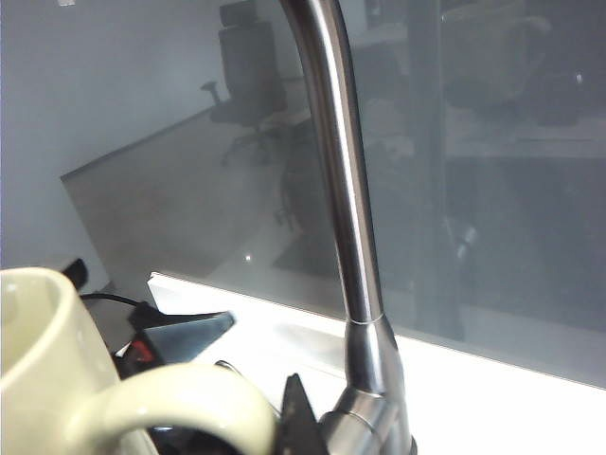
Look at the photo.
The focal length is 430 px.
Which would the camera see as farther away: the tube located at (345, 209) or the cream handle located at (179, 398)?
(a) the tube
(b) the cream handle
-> a
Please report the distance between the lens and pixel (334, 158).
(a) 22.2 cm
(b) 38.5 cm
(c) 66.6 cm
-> a
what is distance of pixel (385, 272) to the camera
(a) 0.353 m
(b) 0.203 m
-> a
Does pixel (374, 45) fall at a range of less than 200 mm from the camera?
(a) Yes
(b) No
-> b
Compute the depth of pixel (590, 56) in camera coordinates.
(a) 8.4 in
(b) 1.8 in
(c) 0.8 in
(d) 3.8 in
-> a
